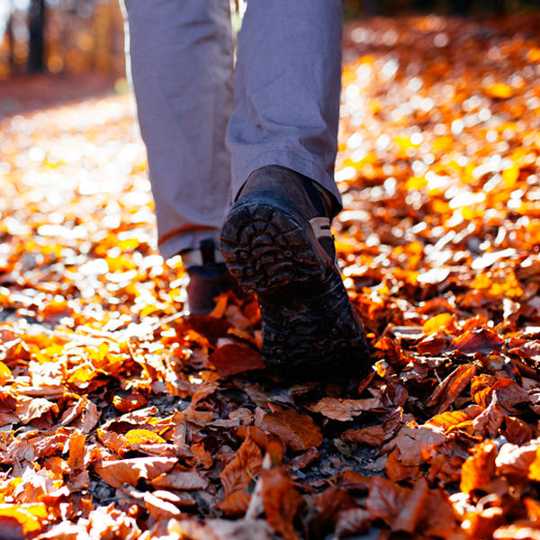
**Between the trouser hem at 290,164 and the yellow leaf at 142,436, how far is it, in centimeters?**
34.0 centimeters.

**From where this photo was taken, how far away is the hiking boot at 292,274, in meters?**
0.910 meters.

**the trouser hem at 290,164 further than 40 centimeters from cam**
Yes.

